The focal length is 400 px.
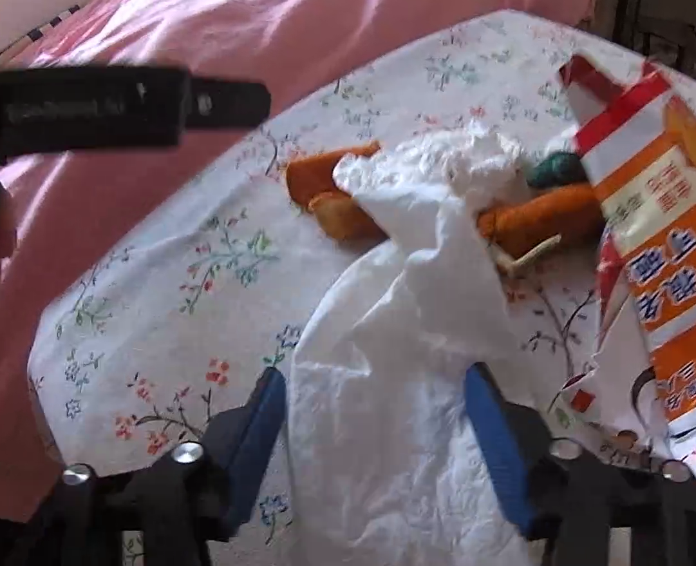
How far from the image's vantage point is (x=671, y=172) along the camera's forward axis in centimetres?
8.0

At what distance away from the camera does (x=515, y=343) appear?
12.2 centimetres

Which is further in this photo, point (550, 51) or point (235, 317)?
point (550, 51)

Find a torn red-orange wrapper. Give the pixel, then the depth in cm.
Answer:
(689,258), 7.9 cm

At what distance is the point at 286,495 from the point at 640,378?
4.52 inches

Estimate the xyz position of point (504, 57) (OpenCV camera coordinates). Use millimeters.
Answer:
(118, -175, 253)

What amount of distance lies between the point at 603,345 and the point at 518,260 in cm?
4.9

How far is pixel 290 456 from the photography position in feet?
0.359

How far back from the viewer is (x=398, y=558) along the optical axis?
0.092 metres

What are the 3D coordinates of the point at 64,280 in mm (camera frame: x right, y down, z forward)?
(-157, -1, 178)

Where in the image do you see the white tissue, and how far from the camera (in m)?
(406, 427), 0.111 m

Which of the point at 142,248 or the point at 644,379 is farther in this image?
the point at 142,248

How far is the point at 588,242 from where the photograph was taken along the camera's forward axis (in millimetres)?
145

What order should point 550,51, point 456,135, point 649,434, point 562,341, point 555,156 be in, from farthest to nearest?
point 550,51, point 456,135, point 555,156, point 562,341, point 649,434

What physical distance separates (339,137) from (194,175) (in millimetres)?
87

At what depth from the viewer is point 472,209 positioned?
0.140 meters

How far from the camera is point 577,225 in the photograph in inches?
5.25

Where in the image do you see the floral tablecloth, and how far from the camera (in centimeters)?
(149, 297), 16.0 centimeters

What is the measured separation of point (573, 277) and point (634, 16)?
1.511 m

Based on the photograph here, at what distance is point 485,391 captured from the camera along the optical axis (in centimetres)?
9.9
